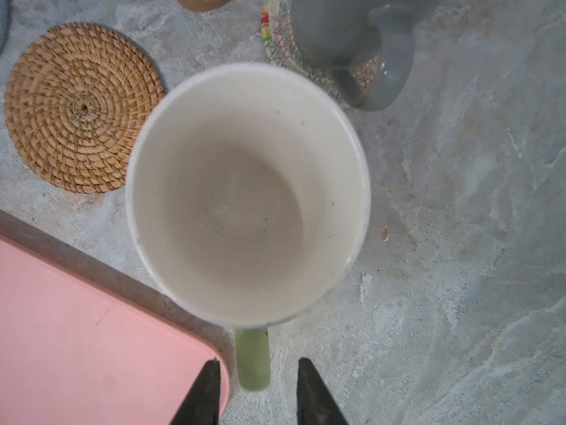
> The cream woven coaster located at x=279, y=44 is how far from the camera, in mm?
193
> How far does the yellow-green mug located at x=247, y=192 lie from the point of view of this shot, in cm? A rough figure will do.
19
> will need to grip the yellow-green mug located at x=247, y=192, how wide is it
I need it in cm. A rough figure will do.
8
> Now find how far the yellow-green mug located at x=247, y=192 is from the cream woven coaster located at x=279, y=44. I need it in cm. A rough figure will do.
10
